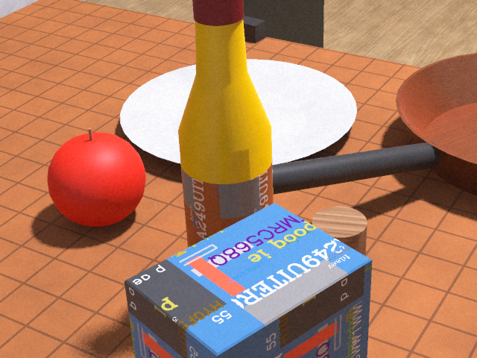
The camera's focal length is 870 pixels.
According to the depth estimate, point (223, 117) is 52.7 cm from the camera.
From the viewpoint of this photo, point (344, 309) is 40.1 cm away.
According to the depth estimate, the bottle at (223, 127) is 52.9 cm from the camera.
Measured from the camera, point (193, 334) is 36.1 cm away.
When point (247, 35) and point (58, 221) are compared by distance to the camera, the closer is point (58, 221).
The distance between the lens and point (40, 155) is 81.6 cm.
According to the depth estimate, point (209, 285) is 38.8 cm from the camera.
